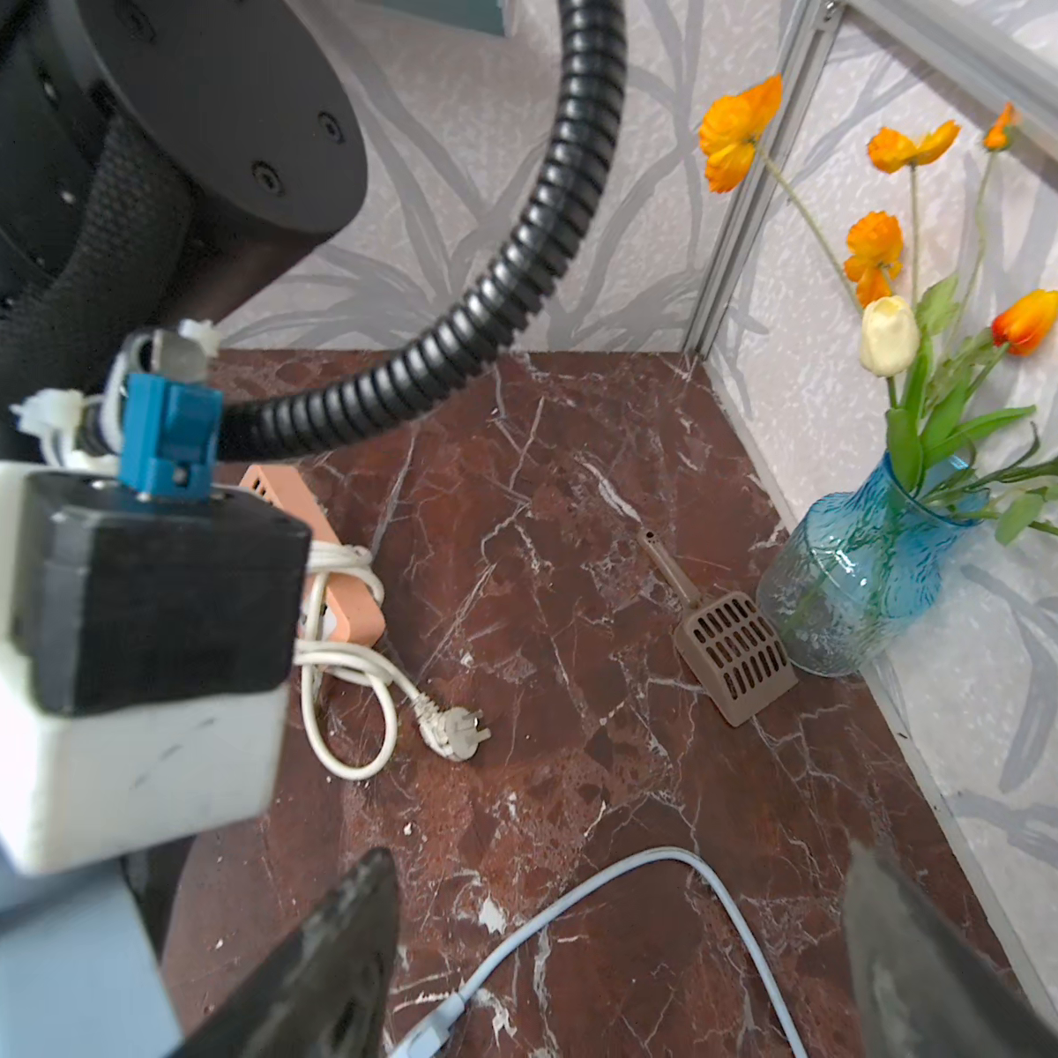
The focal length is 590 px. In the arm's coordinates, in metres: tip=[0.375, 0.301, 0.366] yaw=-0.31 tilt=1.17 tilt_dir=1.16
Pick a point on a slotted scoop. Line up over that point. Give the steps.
Slotted scoop: at (727, 641)
Spot straight below the gripper: (484, 1010)
Error right in the picture: about 0.176 m
Error up in the picture: about 0.248 m
Picture right, in the arm's axes = (cos(yaw), sin(yaw)) = (cos(-0.31), sin(-0.31)) = (0.952, -0.305)
Picture up, in the arm's axes = (-sin(yaw), cos(yaw)) = (0.305, 0.952)
Move = error right * picture right + error up * picture up = 0.176 * (0.952, -0.305) + 0.248 * (0.305, 0.952) = (0.243, 0.182) m
Target = tip + move = (0.375, 0.301) + (0.243, 0.182) = (0.618, 0.483) m
Distance to move = sqrt(0.243^2 + 0.182^2) = 0.304 m
Lined up to begin with (within 0.02 m)? 0.304 >= 0.02, so no
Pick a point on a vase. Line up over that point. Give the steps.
Vase: at (851, 582)
Spot straight below the gripper: (484, 1010)
Error right in the picture: about 0.248 m
Error up in the picture: about 0.259 m
Picture right, in the arm's axes = (cos(yaw), sin(yaw)) = (cos(-0.31), sin(-0.31)) = (0.952, -0.305)
Picture up, in the arm's axes = (-sin(yaw), cos(yaw)) = (0.305, 0.952)
Move = error right * picture right + error up * picture up = 0.248 * (0.952, -0.305) + 0.259 * (0.305, 0.952) = (0.315, 0.171) m
Target = tip + move = (0.375, 0.301) + (0.315, 0.171) = (0.690, 0.472) m
Distance to move = sqrt(0.315^2 + 0.171^2) = 0.358 m
Lined up to begin with (within 0.02 m)? 0.358 >= 0.02, so no
